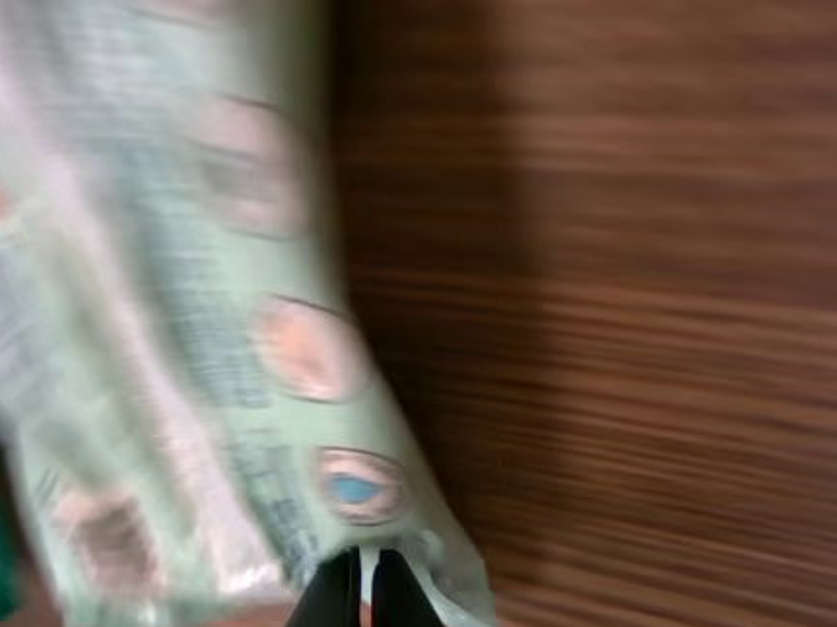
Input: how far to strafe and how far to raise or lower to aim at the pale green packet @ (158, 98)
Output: 27 mm left and 67 mm up
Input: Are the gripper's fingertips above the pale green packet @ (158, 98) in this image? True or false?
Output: false
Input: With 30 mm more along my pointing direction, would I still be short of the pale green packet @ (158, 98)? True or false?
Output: false
